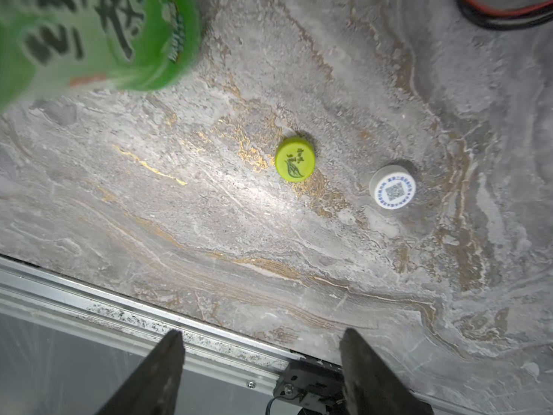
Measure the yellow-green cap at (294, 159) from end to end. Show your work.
Real size ≈ 3.0 cm
Edge pixels: (274, 159), (315, 159)
Size in the image = 315 - 274 = 41 px
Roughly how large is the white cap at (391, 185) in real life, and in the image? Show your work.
Real size ≈ 3.3 cm
Edge pixels: (378, 169), (406, 204)
Size in the image = √((406 - 378)² + (204 - 169)²) = 45 px
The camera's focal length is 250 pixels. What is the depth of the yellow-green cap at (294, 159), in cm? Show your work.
Depth = focal length × real size / size in the image = 250 × 3.0 / 41 = 18.3 cm
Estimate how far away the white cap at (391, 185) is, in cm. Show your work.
Depth = focal length × real size / size in the image = 250 × 3.3 / 45 = 18.3 cm
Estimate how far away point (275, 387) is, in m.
0.309
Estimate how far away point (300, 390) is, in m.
0.311
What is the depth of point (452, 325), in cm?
26.2
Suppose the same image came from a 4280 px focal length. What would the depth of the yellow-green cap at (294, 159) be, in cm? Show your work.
Depth = focal length × real size / size in the image = 4280 × 3.0 / 41 = 313.2 cm
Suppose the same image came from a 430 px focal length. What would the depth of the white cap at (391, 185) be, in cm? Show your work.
Depth = focal length × real size / size in the image = 430 × 3.3 / 45 = 31.5 cm
